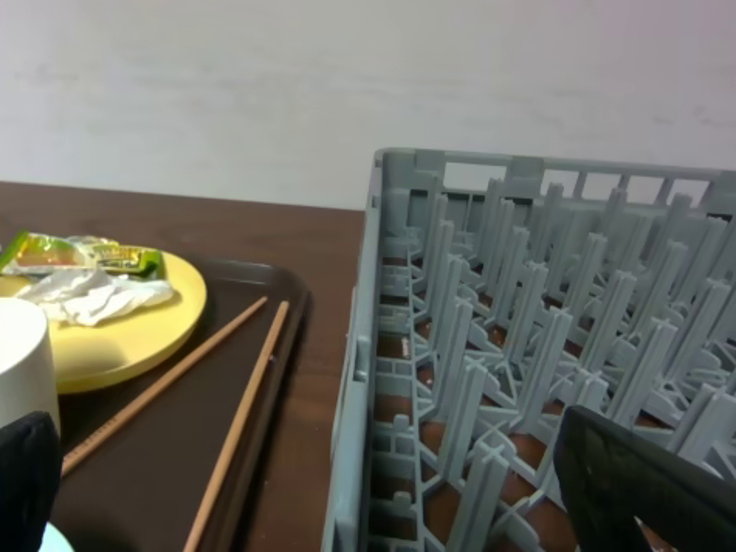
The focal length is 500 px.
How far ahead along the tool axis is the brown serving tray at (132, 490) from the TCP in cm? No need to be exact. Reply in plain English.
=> Approx. 13 centimetres.
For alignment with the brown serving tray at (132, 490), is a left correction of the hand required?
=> yes
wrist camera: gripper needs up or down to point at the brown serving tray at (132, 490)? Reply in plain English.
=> Shift down, then it points at the brown serving tray at (132, 490).
